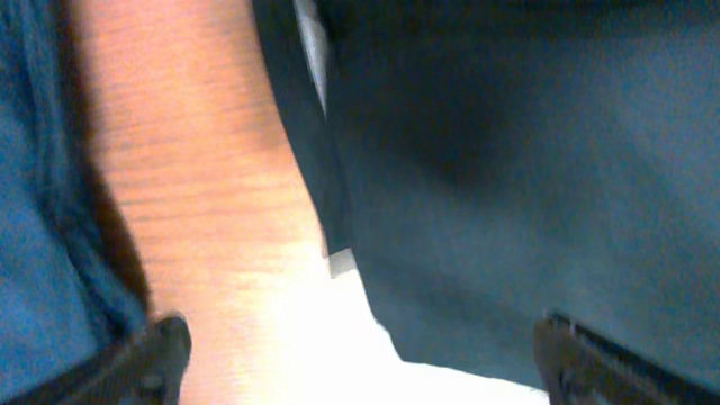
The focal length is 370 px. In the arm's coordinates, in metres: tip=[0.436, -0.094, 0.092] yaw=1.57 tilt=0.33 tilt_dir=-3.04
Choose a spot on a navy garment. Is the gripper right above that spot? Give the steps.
Navy garment: pixel (71, 309)
Spot straight below the gripper: (367, 242)
Error right in the picture ≈ -0.137 m
Error up in the picture ≈ -0.026 m
Picture right, in the arm's axes = (cos(yaw), sin(yaw)) = (cos(1.57), sin(1.57)) = (0.001, 1.000)
Picture up, in the arm's axes = (-sin(yaw), cos(yaw)) = (-1.000, 0.001)
Move = error right × picture right + error up × picture up = -0.137 × (0.001, 1.000) + (-0.026) × (-1.000, 0.001) = (0.026, -0.137) m
Target = tip + move = (0.436, -0.094) + (0.026, -0.137) = (0.462, -0.231) m
Distance to move = √(0.026² + (-0.137)²) = 0.139 m
Lined up (within 0.02 m)? 0.139 ≥ 0.02, so no
